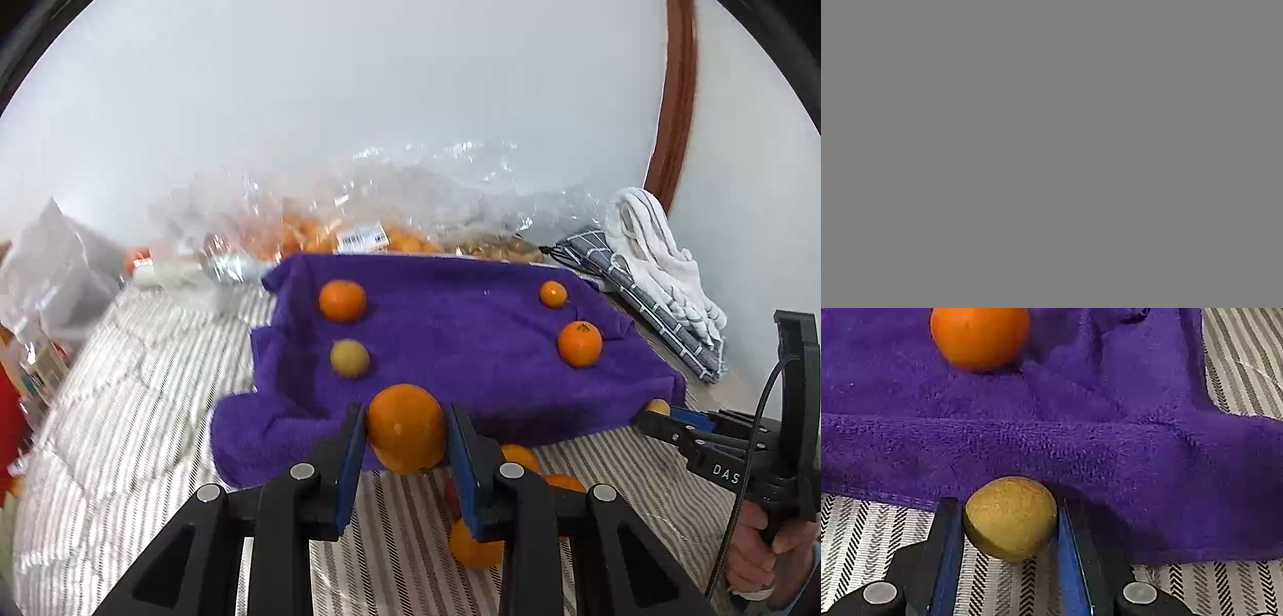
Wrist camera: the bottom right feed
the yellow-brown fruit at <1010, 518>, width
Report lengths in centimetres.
2.4 cm
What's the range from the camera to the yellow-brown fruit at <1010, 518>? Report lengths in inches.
4.2 in
